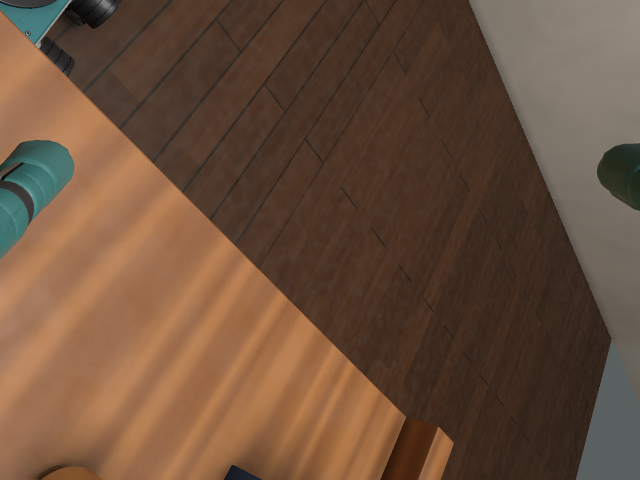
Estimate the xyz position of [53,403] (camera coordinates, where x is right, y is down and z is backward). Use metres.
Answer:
(-0.192, 0.118, -0.397)

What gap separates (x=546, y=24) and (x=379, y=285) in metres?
1.48

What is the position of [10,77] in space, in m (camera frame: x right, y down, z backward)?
(-0.208, -0.109, -0.370)

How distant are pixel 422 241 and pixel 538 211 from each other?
49.63 inches

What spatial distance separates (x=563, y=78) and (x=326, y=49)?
1441mm

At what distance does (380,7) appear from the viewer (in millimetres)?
2158

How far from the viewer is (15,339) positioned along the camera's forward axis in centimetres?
37.8

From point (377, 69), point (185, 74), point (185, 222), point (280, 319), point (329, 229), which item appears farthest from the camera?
point (377, 69)

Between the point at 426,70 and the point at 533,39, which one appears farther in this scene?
the point at 533,39

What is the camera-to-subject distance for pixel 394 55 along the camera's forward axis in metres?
2.23

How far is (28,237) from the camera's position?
38.1 cm

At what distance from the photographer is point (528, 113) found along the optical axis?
3.02m

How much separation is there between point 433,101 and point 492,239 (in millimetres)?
863

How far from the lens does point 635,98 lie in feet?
8.71

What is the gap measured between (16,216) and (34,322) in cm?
30.7

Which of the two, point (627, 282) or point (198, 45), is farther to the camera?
point (627, 282)

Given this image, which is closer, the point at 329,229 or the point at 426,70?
the point at 329,229

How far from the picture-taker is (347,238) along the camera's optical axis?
2061mm

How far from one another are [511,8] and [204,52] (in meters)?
1.67

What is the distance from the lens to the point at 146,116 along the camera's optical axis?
57.40 inches

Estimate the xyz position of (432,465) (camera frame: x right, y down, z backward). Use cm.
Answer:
(13.8, 27.7, -67.8)

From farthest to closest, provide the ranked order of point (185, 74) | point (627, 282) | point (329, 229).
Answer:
point (627, 282) > point (329, 229) > point (185, 74)

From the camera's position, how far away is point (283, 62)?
180.1 cm
